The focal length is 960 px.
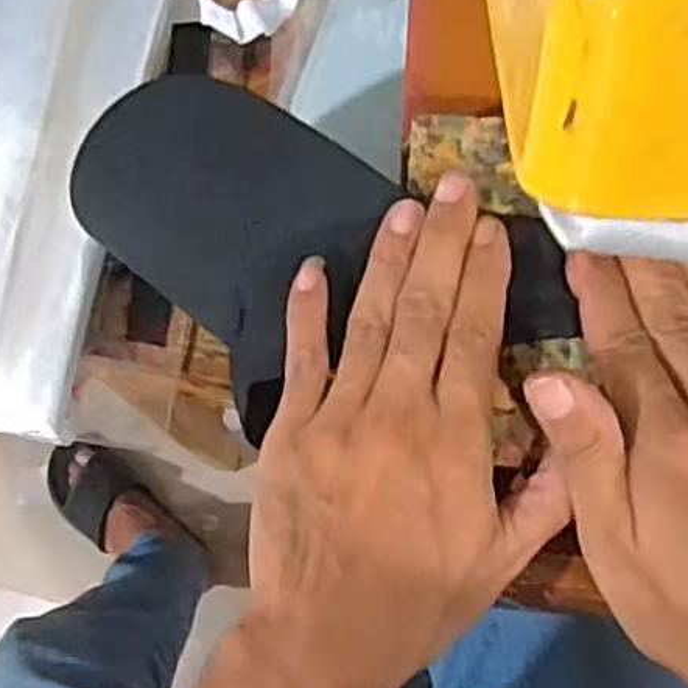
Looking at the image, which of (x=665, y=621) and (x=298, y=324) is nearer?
(x=665, y=621)

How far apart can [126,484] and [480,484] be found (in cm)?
93.8

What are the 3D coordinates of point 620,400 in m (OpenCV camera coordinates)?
(0.095, 0.021, 0.343)

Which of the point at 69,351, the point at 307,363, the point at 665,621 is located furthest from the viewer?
the point at 69,351

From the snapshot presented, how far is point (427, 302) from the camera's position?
0.359 metres

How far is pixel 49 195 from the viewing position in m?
0.532

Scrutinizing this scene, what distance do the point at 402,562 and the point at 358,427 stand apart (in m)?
0.050

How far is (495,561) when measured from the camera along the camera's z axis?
1.115 ft

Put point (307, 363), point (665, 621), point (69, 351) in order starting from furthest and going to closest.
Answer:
point (69, 351), point (307, 363), point (665, 621)

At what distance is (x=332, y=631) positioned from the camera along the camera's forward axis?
1.050 feet

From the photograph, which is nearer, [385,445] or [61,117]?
[385,445]

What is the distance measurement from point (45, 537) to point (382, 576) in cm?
102.4

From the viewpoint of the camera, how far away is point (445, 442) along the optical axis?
1.111 ft

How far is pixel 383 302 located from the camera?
36.5 cm

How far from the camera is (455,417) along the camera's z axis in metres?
0.343

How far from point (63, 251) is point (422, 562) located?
29.4cm

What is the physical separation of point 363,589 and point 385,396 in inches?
2.72

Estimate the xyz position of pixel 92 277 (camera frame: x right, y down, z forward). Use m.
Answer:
(-0.138, -0.035, 0.521)

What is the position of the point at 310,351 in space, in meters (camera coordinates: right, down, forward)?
(-0.013, 0.003, 0.359)

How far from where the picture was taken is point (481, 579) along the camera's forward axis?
0.339 metres

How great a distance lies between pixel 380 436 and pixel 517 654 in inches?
12.04

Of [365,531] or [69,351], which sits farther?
[69,351]

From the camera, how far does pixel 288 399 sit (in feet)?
1.165
